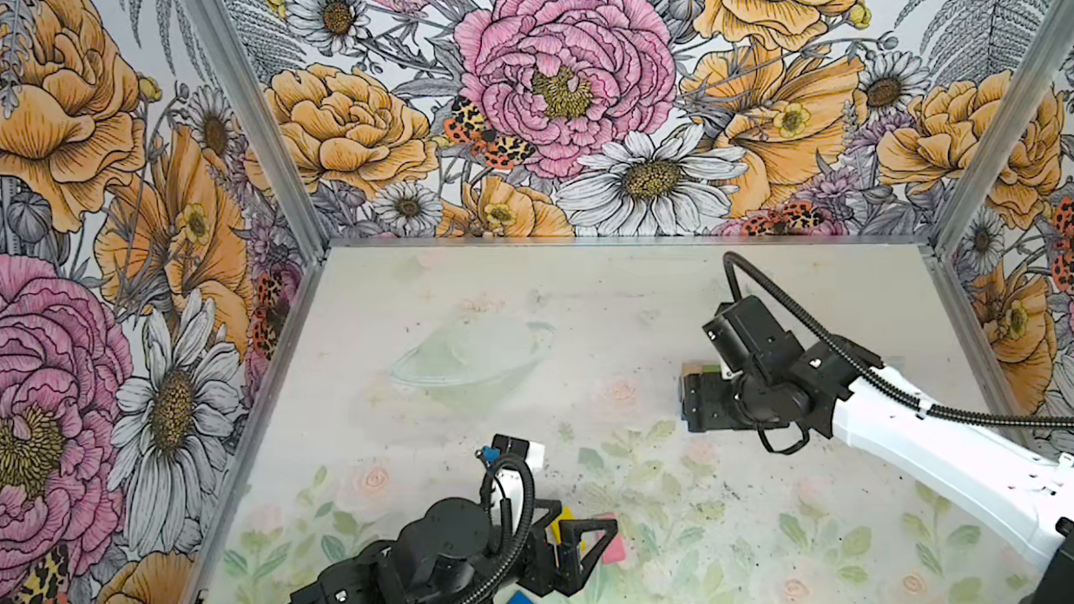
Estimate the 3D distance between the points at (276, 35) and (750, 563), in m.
0.996
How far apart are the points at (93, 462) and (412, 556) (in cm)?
46.8
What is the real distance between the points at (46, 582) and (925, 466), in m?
0.847
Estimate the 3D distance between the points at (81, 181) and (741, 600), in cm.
90.4
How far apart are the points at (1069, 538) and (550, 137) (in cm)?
89.4
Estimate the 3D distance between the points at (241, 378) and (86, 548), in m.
0.348
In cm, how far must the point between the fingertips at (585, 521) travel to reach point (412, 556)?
24.1
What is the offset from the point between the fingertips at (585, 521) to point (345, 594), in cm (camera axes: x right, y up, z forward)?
-19.3, -0.2, -17.3
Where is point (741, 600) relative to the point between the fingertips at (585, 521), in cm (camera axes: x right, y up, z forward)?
19.4, -13.8, 11.8
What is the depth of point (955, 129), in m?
1.101
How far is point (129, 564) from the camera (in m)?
0.786
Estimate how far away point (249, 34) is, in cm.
96.0
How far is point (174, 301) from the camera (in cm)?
86.7
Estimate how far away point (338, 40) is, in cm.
97.0
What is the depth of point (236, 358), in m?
1.016
